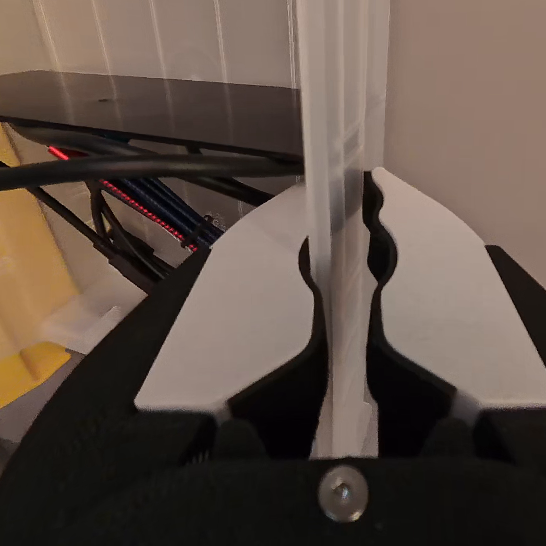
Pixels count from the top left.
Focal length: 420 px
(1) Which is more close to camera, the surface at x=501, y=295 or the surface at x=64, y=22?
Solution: The closer one is the surface at x=501, y=295.
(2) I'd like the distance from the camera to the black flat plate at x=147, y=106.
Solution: It's 0.156 m away.
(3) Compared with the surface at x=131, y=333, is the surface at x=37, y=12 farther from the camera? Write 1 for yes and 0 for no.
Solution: 1
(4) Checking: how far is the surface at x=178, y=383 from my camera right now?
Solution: Somewhere near 0.075 m.
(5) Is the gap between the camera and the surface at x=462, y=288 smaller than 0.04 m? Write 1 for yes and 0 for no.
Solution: 0
